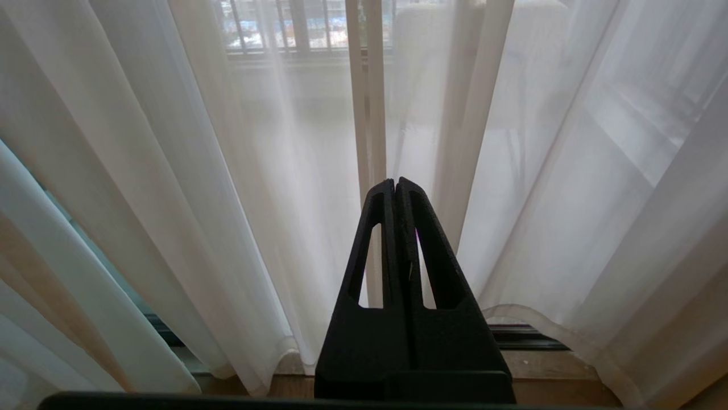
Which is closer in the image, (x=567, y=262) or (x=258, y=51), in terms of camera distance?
(x=258, y=51)

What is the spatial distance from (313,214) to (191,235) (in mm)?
210

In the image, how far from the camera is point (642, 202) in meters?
0.640

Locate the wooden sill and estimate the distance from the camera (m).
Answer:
(557,365), 0.897 m

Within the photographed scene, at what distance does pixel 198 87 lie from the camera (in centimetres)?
47.8

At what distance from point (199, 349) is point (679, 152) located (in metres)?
1.037

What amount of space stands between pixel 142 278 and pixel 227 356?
27.2 centimetres

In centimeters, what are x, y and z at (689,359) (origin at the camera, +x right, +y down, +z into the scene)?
(62.8, 29.1, 69.7)

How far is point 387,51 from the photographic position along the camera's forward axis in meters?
0.419

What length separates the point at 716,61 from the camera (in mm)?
483

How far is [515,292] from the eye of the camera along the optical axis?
2.755 ft

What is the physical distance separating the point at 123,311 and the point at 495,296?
2.538 ft

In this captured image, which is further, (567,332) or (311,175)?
(567,332)

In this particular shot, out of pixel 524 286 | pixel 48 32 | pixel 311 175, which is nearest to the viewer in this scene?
pixel 48 32

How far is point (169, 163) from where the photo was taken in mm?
544

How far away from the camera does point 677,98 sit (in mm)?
522

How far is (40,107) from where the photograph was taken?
44.2 cm

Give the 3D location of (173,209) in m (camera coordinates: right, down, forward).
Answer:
(-0.313, 0.001, 0.589)
